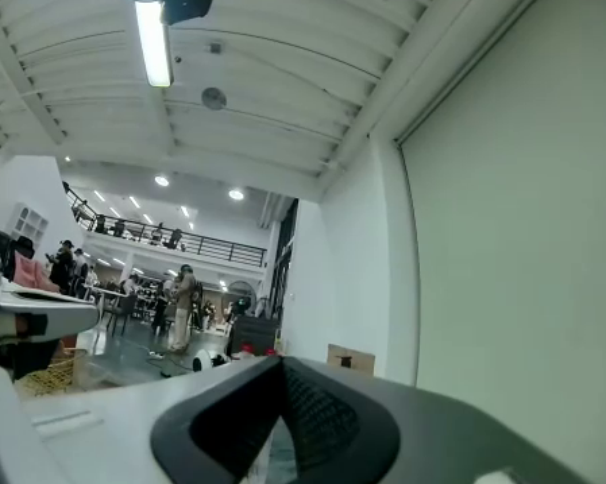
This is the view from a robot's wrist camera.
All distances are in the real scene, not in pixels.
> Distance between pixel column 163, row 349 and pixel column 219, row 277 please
1.82 m
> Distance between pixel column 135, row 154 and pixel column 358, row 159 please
2.47 m
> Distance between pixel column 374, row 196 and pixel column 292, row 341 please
1.91 m
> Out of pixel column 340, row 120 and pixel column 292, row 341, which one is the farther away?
pixel column 292, row 341
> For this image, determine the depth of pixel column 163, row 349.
2.61 m
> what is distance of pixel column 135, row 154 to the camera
1.86 m
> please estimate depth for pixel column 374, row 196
1.38 m
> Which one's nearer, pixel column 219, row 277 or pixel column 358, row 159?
pixel column 358, row 159
